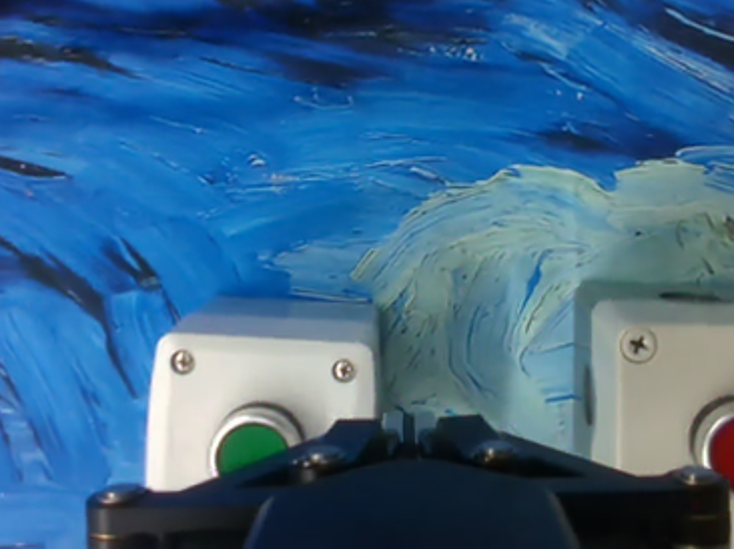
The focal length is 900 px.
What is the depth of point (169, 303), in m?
0.37
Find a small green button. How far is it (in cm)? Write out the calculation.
Position in the image: (251, 441)
Opposite edges: (216, 457), (277, 431)
Span in the image = sqrt((277 - 216)^2 + (457 - 431)^2) = 66 px
Real span: about 2.1 cm
Distance = focal length * real span / span in the image = 900 * 2.1 / 66 = 28.6 cm
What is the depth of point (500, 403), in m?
0.37
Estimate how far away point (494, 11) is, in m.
0.36
